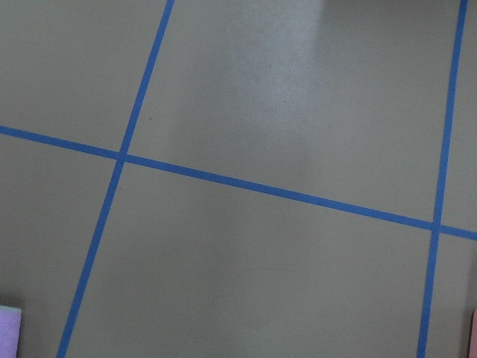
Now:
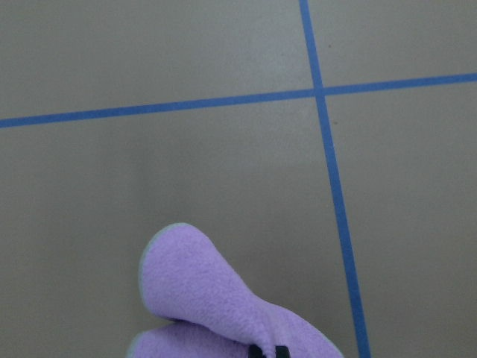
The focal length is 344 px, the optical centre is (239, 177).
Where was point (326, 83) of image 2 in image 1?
[130, 151]
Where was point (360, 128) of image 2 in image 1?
[139, 199]
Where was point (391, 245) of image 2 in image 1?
[115, 302]
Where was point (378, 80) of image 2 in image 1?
[174, 163]
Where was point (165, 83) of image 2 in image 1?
[3, 107]
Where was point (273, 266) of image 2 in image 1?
[20, 287]
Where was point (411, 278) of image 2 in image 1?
[117, 331]
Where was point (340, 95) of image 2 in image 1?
[137, 166]
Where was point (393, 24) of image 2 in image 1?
[213, 115]
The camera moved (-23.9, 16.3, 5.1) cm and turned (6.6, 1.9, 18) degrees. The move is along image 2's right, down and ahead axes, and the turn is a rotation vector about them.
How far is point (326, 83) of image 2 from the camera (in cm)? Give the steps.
Same point in image 1: (130, 151)
Lens distortion: small
Without the rotation = (130, 151) rotated by (-6.6, -1.9, -18) degrees = (121, 227)
Shift in x = 121 - 326 = -205 px
Pixels from centre = 121 - 239 = -118 px
Depth = (focal length * move right - pixels from centre * move ahead) / shift = (344 * (-23.9) - (-118) * 5.1) / (-205) = (-8221.6 - (-601.8)) / (-205) = -7619.8 / (-205) = 37.2 cm
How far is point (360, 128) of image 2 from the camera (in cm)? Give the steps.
Same point in image 1: (139, 199)
Lens distortion: small
Without the rotation = (139, 199) rotated by (-6.6, -1.9, -18) degrees = (143, 272)
Shift in x = 143 - 360 = -217 px
Pixels from centre = 143 - 239 = -96 px
Depth = (focal length * move right - pixels from centre * move ahead) / shift = (344 * (-23.9) - (-96) * 5.1) / (-217) = (-8221.6 - (-489.6)) / (-217) = -7732 / (-217) = 35.6 cm
